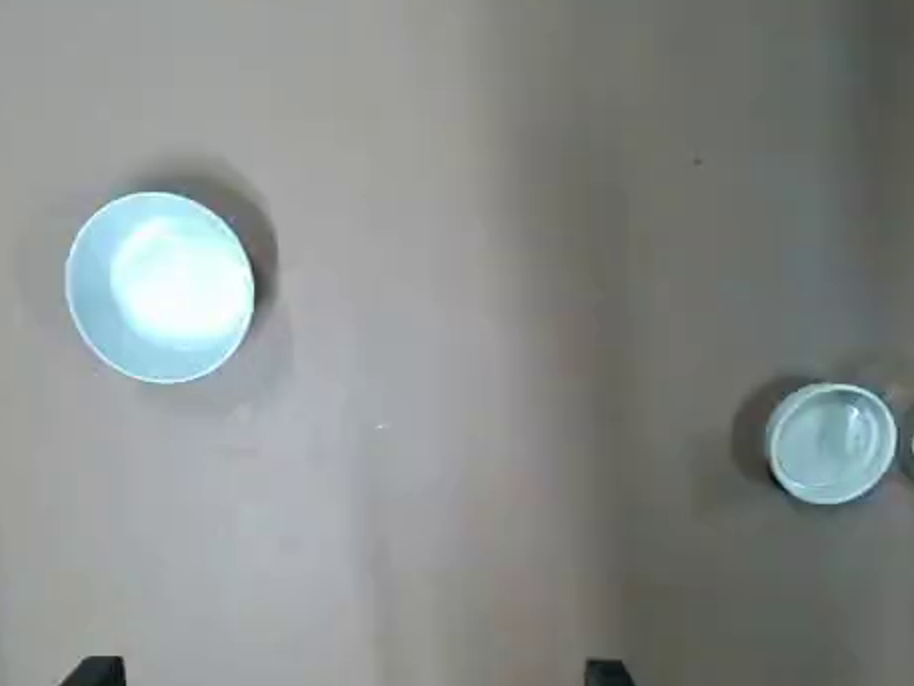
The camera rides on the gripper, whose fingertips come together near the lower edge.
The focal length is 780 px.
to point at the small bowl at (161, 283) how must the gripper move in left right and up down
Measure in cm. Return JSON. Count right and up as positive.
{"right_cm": -16.2, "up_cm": 9.5}
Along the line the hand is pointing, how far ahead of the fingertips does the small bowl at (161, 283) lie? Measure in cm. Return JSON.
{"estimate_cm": 38.3}
